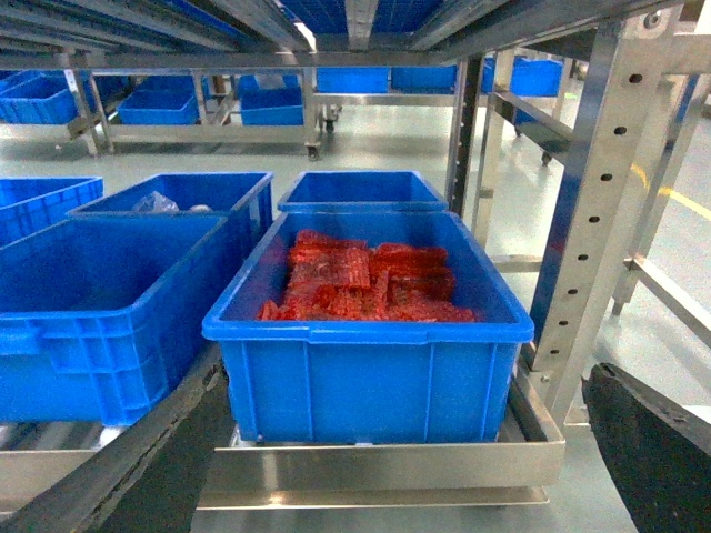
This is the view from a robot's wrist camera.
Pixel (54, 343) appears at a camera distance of 50cm.
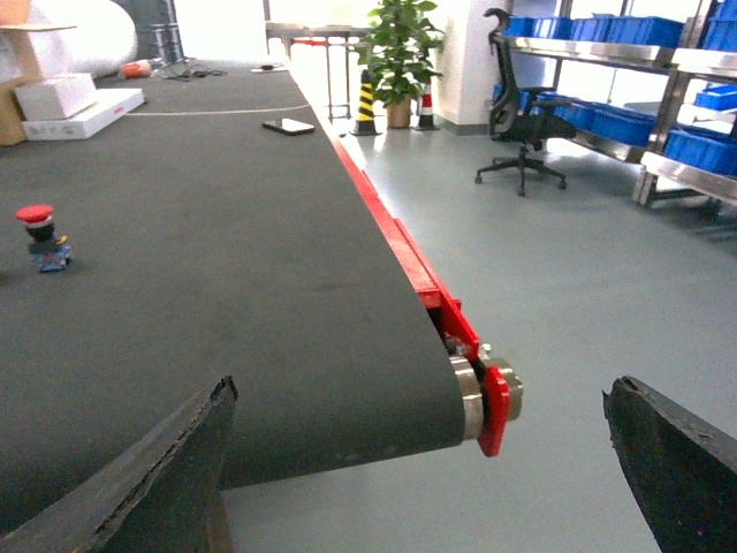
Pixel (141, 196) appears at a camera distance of 83cm.
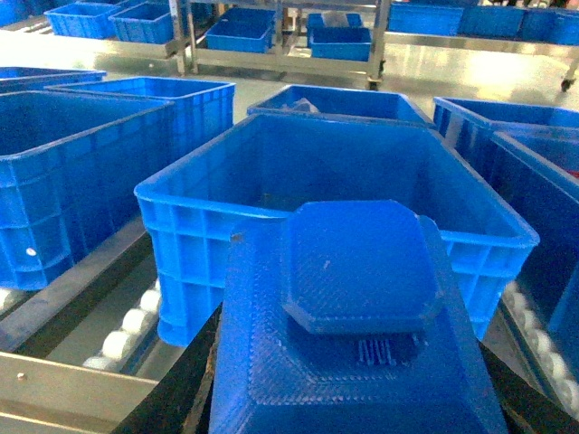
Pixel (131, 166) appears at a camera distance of 57cm.
